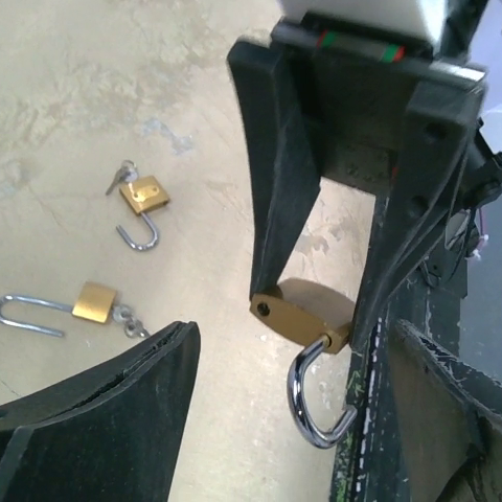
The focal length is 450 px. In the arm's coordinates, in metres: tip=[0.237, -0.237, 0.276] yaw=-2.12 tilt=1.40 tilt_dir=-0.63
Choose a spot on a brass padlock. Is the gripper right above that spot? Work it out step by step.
Brass padlock: pixel (306, 311)
Going straight down, the gripper lands at: (158, 445)
Error right in the image ≈ 0.024 m
Error up in the image ≈ 0.029 m
Image right, in the arm's axes = (cos(yaw), sin(yaw)) = (cos(-2.12), sin(-2.12)) = (-0.522, -0.853)
Image up, in the arm's axes = (-sin(yaw), cos(yaw)) = (0.853, -0.522)
Move = error right × image right + error up × image up = 0.024 × (-0.522, -0.853) + 0.029 × (0.853, -0.522) = (0.012, -0.036) m
Goal = tip + move = (0.237, -0.237) + (0.012, -0.036) = (0.249, -0.273) m
Length of the move = √(0.012² + (-0.036)²) = 0.038 m
Lined up (within 0.02 m)? 0.038 ≥ 0.02, so no
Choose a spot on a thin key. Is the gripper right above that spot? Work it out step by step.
Thin key: pixel (124, 175)
Going straight down, the gripper lands at: (158, 445)
Error right in the image ≈ -0.077 m
Error up in the image ≈ 0.241 m
Image right, in the arm's axes = (cos(yaw), sin(yaw)) = (cos(-2.12), sin(-2.12)) = (-0.522, -0.853)
Image up, in the arm's axes = (-sin(yaw), cos(yaw)) = (0.853, -0.522)
Move = error right × image right + error up × image up = -0.077 × (-0.522, -0.853) + 0.241 × (0.853, -0.522) = (0.246, -0.060) m
Goal = tip + move = (0.237, -0.237) + (0.246, -0.060) = (0.483, -0.297) m
Length of the move = √(0.246² + (-0.060)²) = 0.253 m
Lined up (within 0.02 m)? 0.253 ≥ 0.02, so no
